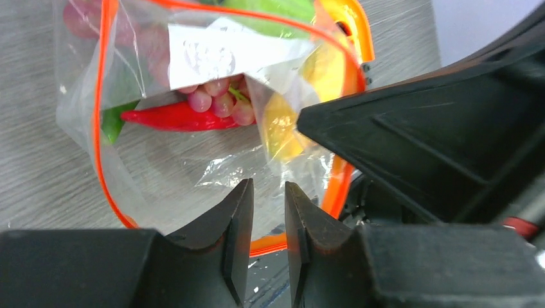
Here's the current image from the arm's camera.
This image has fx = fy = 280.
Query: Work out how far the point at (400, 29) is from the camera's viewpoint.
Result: 40.1cm
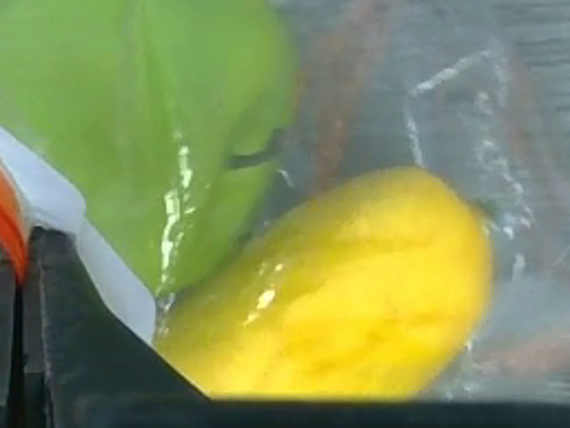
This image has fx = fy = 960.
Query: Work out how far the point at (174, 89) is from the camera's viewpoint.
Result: 21.9cm
